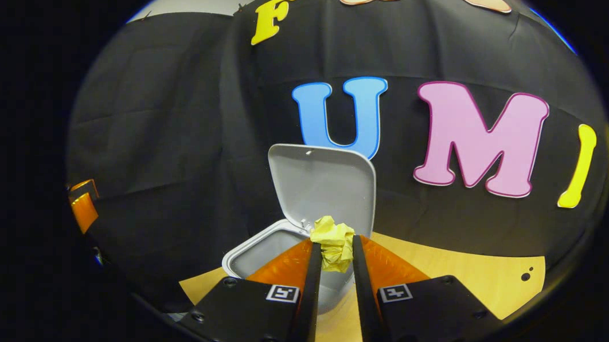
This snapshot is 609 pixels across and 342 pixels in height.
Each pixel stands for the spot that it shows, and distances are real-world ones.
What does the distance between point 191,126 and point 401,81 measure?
29.70 inches

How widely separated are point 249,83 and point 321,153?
589 millimetres

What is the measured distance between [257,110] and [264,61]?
0.801 feet

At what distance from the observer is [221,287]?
65 millimetres

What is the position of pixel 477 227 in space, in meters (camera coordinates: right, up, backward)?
(0.528, -0.213, -0.350)

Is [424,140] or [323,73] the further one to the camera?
[323,73]

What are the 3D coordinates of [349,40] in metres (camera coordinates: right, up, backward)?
(0.115, 0.438, -0.400)

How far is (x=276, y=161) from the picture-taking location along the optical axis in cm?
31.2

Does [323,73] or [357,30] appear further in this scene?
[323,73]

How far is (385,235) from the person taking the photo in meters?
0.636

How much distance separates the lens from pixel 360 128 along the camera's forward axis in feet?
1.663

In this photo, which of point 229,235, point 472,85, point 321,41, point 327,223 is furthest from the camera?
point 229,235

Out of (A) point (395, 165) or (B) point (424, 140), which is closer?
(B) point (424, 140)

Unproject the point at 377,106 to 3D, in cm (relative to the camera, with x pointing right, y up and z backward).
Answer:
(19.7, 20.4, -44.7)

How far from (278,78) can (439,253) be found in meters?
0.978

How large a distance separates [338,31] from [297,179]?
0.527 metres

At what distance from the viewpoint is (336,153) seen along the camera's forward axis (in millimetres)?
238

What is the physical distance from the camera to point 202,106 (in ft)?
1.912

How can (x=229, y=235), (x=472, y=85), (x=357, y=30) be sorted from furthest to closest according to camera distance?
1. (x=229, y=235)
2. (x=357, y=30)
3. (x=472, y=85)

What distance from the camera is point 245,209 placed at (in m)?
0.742

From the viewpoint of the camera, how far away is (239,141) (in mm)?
663

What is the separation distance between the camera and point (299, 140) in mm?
671

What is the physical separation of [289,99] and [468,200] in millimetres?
709
